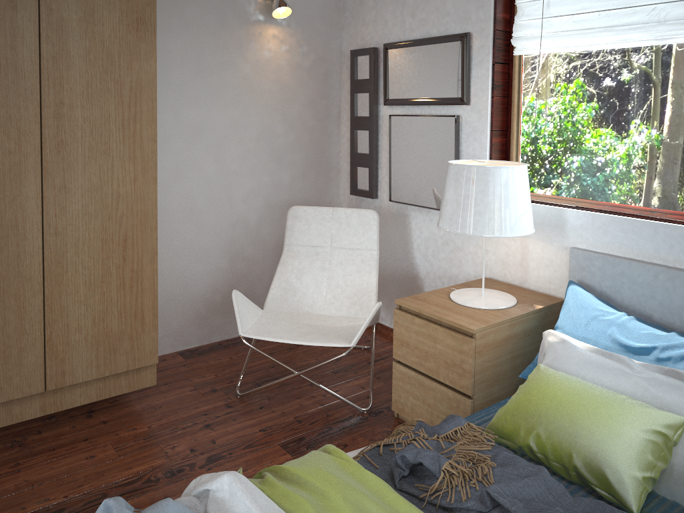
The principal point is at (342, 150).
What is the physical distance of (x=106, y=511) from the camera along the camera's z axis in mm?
1355

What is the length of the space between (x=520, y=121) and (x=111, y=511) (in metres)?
2.29

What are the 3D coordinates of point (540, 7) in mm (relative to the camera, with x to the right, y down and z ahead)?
(928, -668, 2723)

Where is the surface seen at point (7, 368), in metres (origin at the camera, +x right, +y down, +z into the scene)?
(-1.23, 0.80, 2.14)

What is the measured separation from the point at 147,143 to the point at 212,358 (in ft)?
4.35

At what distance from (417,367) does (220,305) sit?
138cm

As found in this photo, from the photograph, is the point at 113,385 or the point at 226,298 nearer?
the point at 113,385

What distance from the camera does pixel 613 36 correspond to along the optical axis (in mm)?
2438

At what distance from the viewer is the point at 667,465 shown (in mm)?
1527

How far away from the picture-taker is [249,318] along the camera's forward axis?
269cm

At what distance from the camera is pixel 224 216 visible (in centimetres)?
330

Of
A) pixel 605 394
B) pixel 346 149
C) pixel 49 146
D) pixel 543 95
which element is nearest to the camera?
pixel 605 394

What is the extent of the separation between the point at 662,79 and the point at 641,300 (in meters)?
0.88

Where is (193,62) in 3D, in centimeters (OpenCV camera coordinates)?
(-80, -47, 314)

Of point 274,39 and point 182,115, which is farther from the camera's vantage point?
point 274,39

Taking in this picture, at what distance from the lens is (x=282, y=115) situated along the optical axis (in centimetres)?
350

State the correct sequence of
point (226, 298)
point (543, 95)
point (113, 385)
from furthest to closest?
point (226, 298) → point (543, 95) → point (113, 385)

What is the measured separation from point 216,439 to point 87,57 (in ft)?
5.20

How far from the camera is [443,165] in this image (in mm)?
3031

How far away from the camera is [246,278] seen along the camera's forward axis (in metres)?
3.41

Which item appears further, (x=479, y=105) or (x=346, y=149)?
(x=346, y=149)

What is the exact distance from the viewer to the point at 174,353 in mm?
3149

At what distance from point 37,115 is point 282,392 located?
1622 mm
